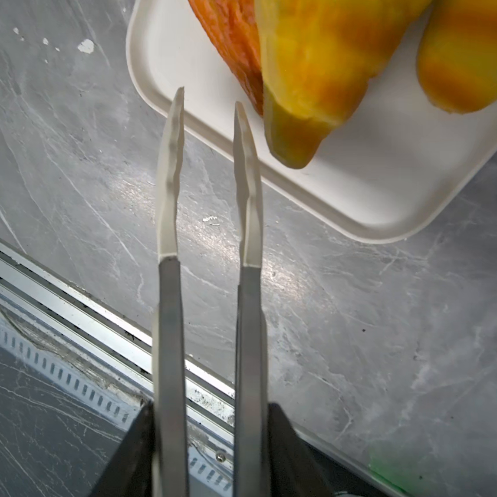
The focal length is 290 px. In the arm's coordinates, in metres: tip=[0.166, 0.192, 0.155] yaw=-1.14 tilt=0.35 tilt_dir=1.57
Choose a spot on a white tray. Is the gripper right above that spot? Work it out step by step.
White tray: pixel (391, 167)
Spot straight below the gripper: (206, 418)
Error right in the picture ≈ 0.073 m
Error up in the picture ≈ 0.066 m
Picture right, in the arm's axes = (cos(yaw), sin(yaw)) = (cos(-1.14), sin(-1.14)) = (0.418, -0.909)
Picture up, in the arm's axes = (-sin(yaw), cos(yaw)) = (0.909, 0.418)
Move = error right × picture right + error up × picture up = 0.073 × (0.418, -0.909) + 0.066 × (0.909, 0.418) = (0.091, -0.039) m
New position = tip + move = (0.166, 0.192) + (0.091, -0.039) = (0.257, 0.153) m
Length of the move = √(0.091² + (-0.039)²) = 0.099 m
Lined up (within 0.02 m)? 0.099 ≥ 0.02, so no
